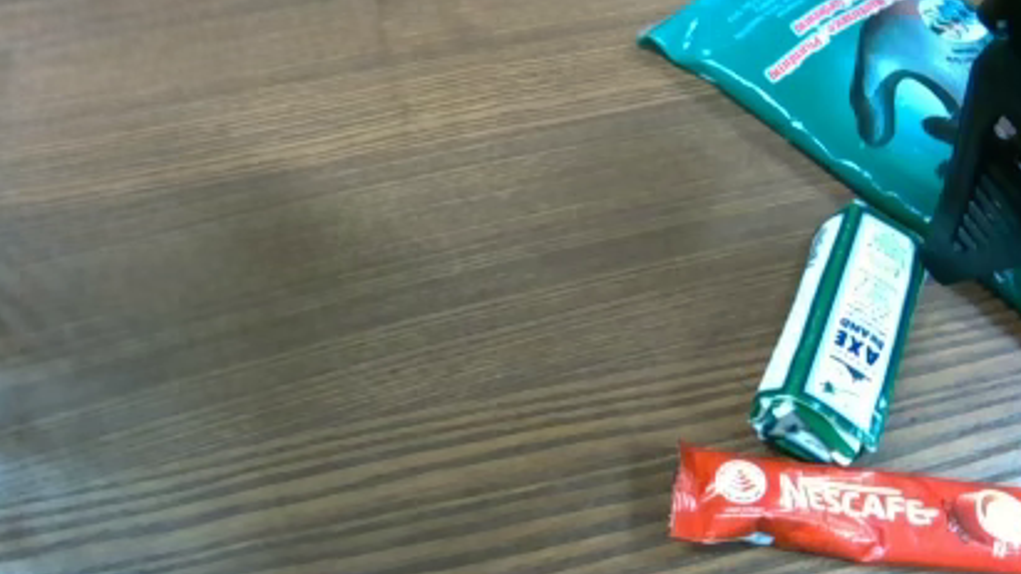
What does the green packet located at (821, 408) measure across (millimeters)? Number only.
37
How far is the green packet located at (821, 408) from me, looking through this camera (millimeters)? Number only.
250
